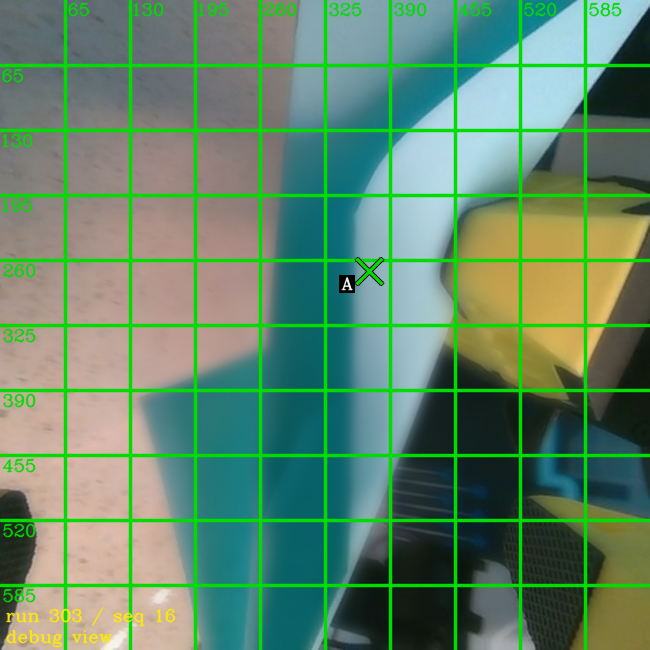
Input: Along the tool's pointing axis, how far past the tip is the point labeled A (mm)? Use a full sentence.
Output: The approach depth from the fingertips to the point labeled A is about 10 mm.
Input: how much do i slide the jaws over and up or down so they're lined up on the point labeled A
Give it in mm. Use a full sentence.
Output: Getting the TCP in line with the point labeled A takes 15 mm to the right and 43 mm up.
